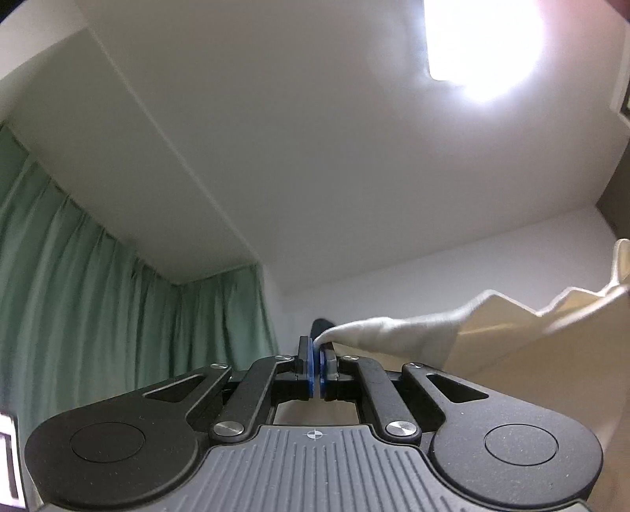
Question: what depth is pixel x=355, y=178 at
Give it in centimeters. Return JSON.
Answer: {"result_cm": 126.9}

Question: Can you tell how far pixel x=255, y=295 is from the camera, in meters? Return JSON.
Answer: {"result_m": 1.615}

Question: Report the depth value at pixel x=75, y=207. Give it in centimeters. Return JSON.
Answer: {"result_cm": 103.6}

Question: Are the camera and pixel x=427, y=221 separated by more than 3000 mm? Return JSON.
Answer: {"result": false}

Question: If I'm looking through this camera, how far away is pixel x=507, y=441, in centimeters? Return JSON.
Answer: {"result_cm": 4.7}

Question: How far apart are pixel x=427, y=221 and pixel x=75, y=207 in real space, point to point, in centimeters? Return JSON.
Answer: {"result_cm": 188.8}

